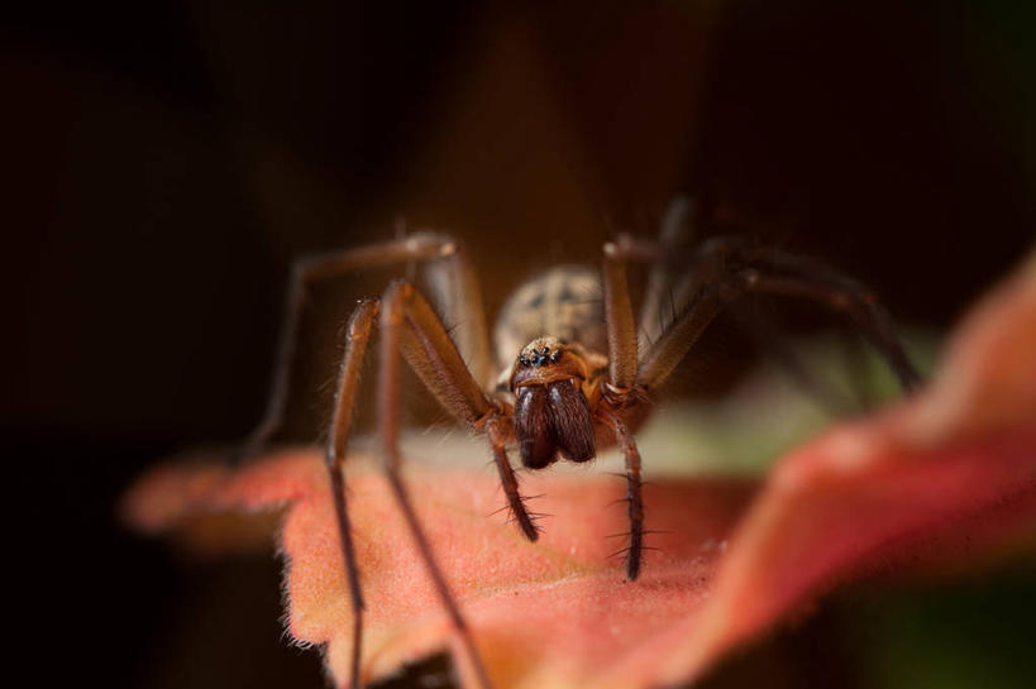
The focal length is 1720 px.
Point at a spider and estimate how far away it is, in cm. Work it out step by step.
Location: (543, 359)
Opposite edges: (249, 440), (857, 283)
Size in pixels = sqrt((857 - 249)**2 + (440 - 283)**2) = 628 px
Actual size ~ 2.8 cm
Depth = focal length * actual size / size in pixels = 1720 * 2.8 / 628 = 7.7 cm
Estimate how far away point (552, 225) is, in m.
0.09
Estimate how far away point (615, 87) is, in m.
0.09
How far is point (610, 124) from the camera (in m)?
0.09
